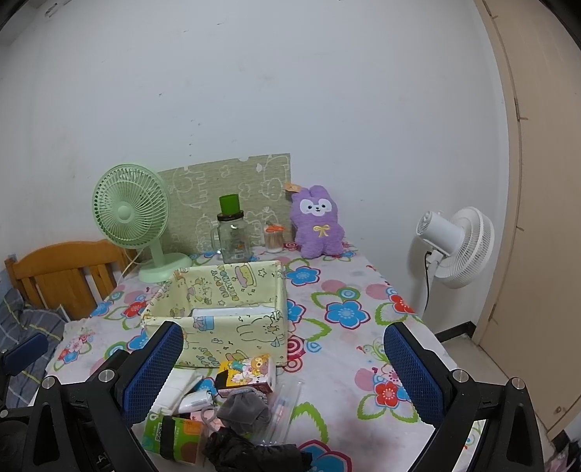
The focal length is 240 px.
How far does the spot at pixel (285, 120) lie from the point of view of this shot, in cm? 66.2
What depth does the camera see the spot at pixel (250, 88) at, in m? 0.616
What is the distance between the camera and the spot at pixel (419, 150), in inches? 29.0
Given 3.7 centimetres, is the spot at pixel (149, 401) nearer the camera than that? No.
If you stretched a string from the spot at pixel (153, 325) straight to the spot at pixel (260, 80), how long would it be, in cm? 68.7
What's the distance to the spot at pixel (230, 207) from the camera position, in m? 0.592
